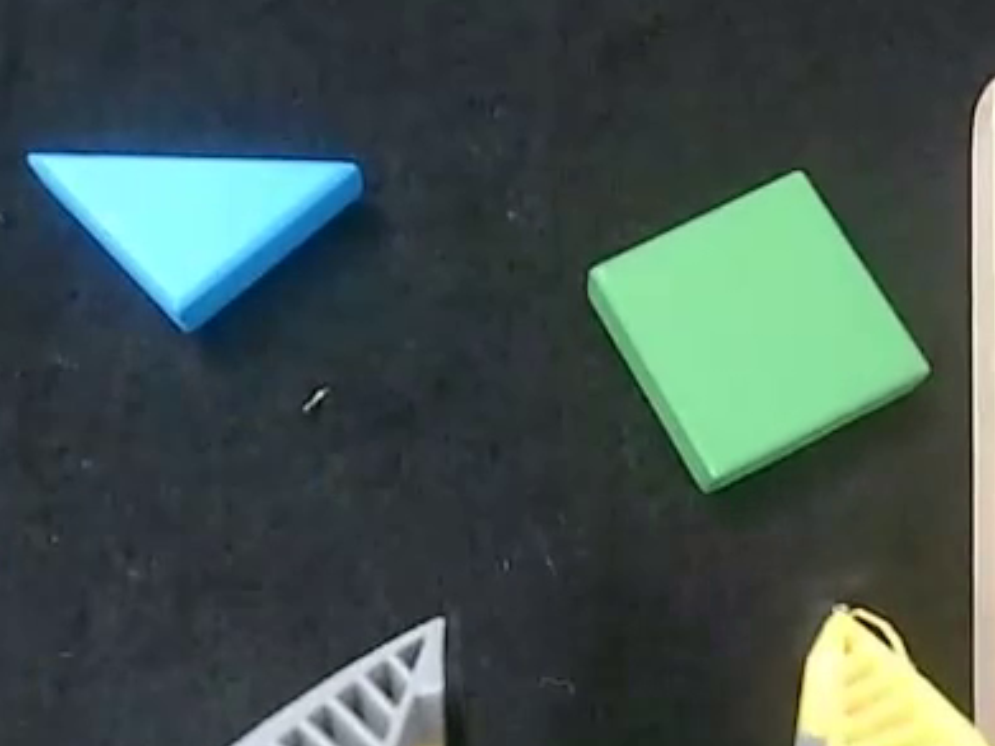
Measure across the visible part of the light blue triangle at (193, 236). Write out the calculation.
Actual size ≈ 2.6 cm
Edges: (191, 329), (196, 156)
Size in the image = √((196 - 191)² + (329 - 156)²) = 173 px
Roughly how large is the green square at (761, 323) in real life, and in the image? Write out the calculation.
Actual size ≈ 3.6 cm
Edges: (640, 387), (866, 269)
Size in the image = √((866 - 640)² + (387 - 269)²) = 255 px
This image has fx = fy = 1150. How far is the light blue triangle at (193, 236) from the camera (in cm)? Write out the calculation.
Depth = focal length · actual size / size in the image = 1150 · 2.6 / 173 = 17.3 cm
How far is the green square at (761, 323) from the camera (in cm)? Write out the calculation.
Depth = focal length · actual size / size in the image = 1150 · 3.6 / 255 = 16.2 cm
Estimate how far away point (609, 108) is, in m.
0.18
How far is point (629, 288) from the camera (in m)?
0.16
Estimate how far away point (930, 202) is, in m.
0.17
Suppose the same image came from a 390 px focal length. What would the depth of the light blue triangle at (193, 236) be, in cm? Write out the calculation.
Depth = focal length · actual size / size in the image = 390 · 2.6 / 173 = 5.9 cm
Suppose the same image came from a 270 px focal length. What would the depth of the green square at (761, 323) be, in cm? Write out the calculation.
Depth = focal length · actual size / size in the image = 270 · 3.6 / 255 = 3.8 cm
